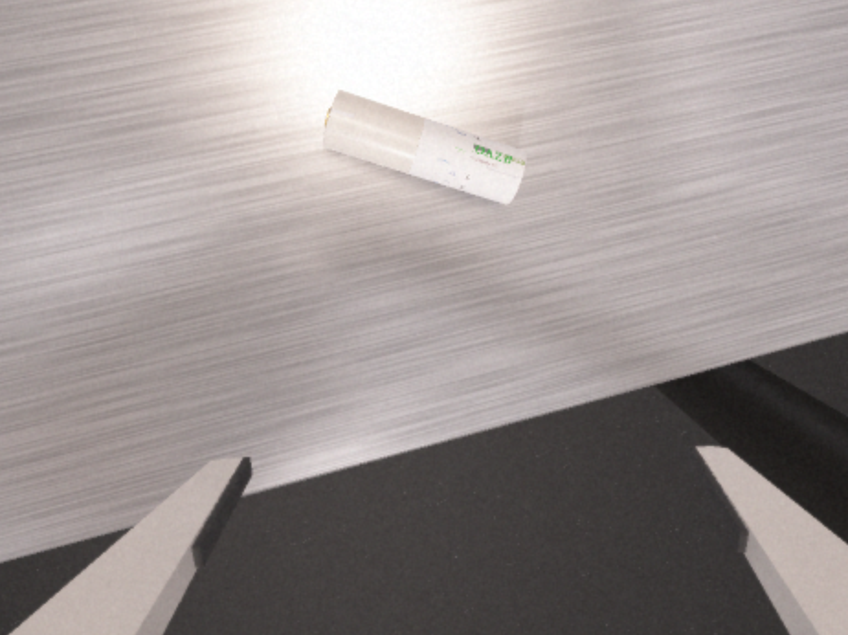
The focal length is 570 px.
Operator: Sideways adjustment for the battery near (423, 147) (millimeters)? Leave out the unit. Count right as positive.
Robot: -15
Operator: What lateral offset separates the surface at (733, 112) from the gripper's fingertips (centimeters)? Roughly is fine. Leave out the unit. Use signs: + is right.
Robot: 11
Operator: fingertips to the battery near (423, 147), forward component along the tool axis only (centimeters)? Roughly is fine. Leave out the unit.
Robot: 9
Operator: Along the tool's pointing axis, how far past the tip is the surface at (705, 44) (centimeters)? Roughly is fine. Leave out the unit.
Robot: 13
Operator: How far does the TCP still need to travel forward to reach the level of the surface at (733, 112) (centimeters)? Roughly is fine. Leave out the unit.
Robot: 13
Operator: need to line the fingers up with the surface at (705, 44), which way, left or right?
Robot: right
